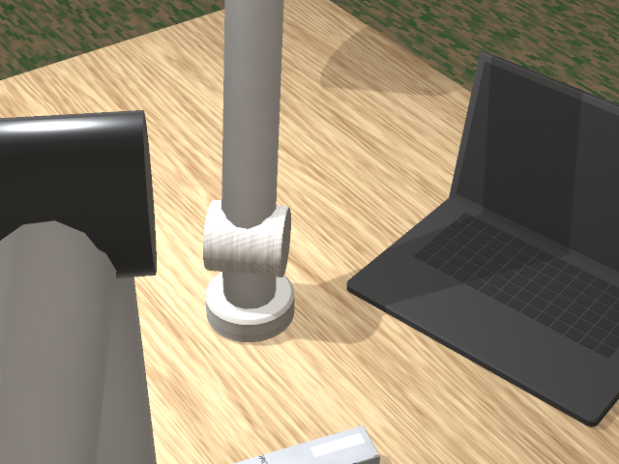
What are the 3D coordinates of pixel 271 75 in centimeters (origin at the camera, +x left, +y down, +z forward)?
(3.8, -15.6, 108.7)

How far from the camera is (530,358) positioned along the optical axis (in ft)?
3.89

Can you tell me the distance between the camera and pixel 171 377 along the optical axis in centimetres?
117.5

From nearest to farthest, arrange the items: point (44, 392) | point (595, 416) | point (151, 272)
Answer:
point (44, 392) → point (151, 272) → point (595, 416)

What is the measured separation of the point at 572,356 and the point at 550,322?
0.177ft

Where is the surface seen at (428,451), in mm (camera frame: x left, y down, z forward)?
(-121, 223, 1099)

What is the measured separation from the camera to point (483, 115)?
132.9 cm

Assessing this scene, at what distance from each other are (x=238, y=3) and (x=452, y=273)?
0.43 m

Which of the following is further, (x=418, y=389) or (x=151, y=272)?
(x=418, y=389)

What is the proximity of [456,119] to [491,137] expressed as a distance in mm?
241

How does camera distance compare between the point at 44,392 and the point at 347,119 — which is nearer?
the point at 44,392

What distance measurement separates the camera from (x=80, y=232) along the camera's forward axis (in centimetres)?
56.3

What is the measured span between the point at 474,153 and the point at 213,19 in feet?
2.02

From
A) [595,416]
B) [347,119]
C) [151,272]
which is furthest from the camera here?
[347,119]

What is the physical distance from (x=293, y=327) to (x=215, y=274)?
0.427ft

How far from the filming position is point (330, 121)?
156.0cm

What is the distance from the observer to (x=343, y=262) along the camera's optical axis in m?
1.32

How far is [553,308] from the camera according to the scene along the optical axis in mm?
1244

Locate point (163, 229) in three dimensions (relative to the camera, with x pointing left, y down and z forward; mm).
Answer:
(182, -3, 1368)

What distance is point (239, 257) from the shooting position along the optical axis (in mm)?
1150

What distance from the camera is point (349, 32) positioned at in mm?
1760

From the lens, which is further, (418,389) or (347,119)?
(347,119)

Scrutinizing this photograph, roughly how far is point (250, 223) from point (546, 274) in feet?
1.25
